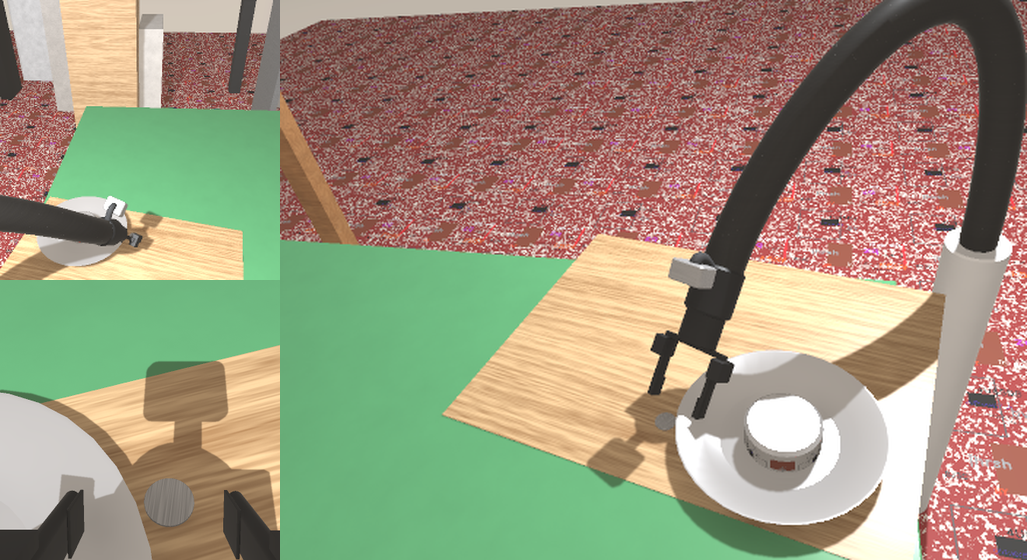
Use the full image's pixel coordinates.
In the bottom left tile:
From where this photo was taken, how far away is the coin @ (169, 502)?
It's roughly 168 millimeters from the lens.
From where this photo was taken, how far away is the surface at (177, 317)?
It's roughly 258 millimeters from the lens.
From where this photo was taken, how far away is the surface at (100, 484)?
It's roughly 157 millimeters from the lens.
